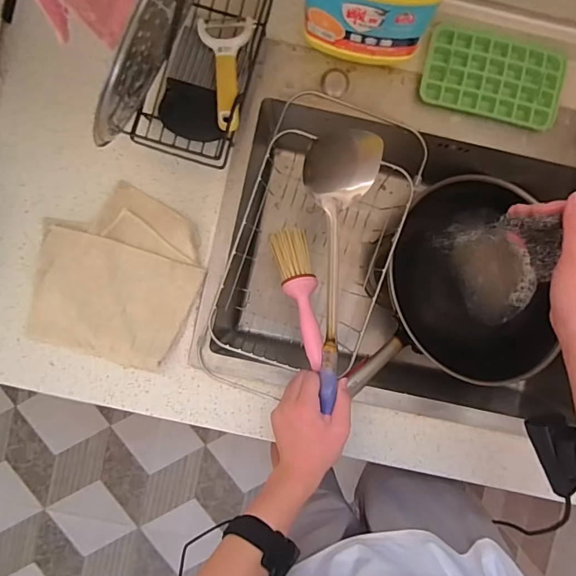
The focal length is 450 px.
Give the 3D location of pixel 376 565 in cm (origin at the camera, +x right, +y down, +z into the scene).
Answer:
(9.3, 29.0, 45.9)

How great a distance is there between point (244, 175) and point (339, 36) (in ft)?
0.663

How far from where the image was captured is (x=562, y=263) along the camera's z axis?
0.379 m

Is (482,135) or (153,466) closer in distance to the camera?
(482,135)

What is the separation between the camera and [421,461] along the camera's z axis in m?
0.604

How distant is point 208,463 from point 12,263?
99.3 cm

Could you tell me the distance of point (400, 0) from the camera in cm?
44.7

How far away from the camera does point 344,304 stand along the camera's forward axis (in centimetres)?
66.7

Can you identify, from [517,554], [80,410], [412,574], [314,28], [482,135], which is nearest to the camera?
[412,574]

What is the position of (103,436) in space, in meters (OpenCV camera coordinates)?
(-0.578, 0.467, 1.411)

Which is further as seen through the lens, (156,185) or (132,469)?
(132,469)

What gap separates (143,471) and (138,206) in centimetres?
109.3

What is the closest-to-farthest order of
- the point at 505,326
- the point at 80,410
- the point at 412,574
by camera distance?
1. the point at 412,574
2. the point at 505,326
3. the point at 80,410

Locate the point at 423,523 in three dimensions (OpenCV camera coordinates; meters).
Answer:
(0.176, 0.304, 0.567)

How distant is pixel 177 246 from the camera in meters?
0.586

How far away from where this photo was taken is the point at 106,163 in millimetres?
601

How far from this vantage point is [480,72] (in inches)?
22.64

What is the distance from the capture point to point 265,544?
46.8cm

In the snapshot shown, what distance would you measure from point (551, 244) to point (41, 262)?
1.934ft

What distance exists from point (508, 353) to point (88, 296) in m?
0.650

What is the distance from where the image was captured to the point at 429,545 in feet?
1.589

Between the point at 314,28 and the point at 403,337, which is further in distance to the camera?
the point at 403,337

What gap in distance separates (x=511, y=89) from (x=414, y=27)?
17.5cm
